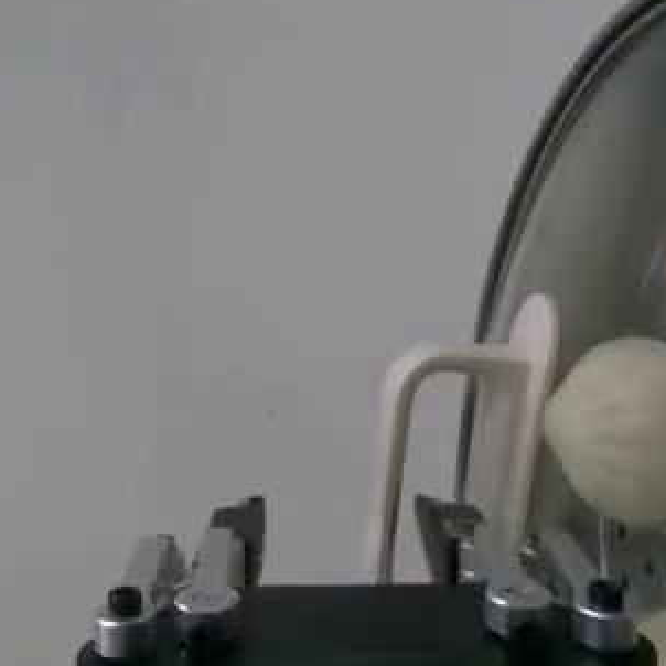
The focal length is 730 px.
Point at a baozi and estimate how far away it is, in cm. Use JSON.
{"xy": [622, 417], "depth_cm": 29.1}
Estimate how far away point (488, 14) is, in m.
0.518
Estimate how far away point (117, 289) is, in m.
0.551
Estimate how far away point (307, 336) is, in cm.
55.9
